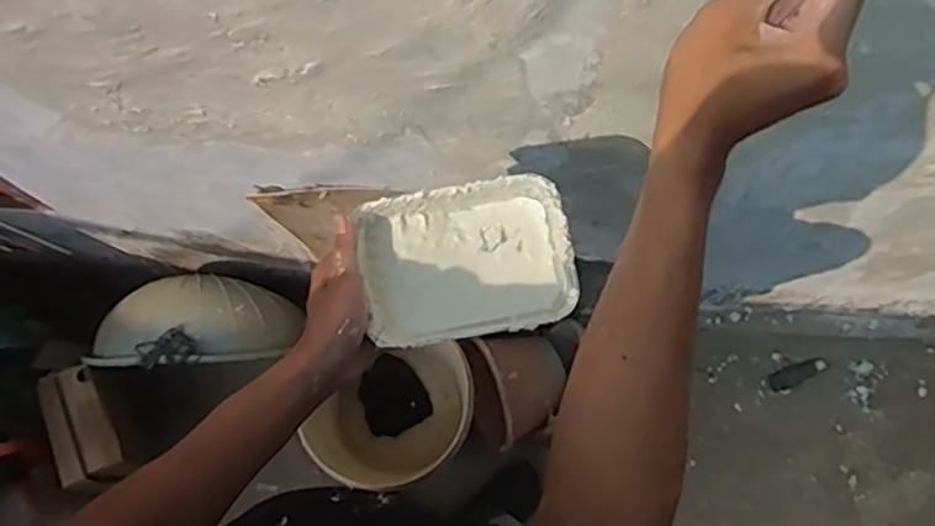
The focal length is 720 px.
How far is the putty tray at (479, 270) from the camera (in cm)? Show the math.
Endpoints: (361, 276), (572, 244)
Actual size ≈ 17.6 cm
Size in pixels = √((572 − 361)² + (276 − 244)²) = 213 px
Distance = focal length × actual size ÷ size in pixels = 720 × 17.6 ÷ 213 = 59.5 cm
